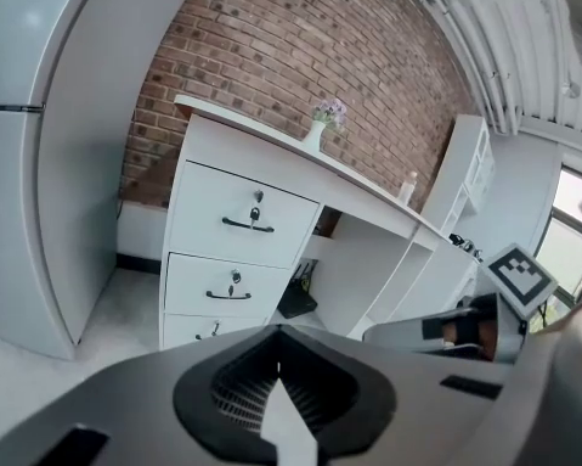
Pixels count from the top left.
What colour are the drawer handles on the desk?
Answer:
The drawer handles are black.
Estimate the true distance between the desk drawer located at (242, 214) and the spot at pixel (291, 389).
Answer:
31.5cm
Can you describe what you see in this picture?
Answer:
A tilted wide-angle view shows a white desk with lockable drawers against a brick wall, a vase of flowers on top, a tall pale cabinet or appliance on the left, and part of a gripper in the foreground.
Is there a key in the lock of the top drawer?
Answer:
Yes, there is.
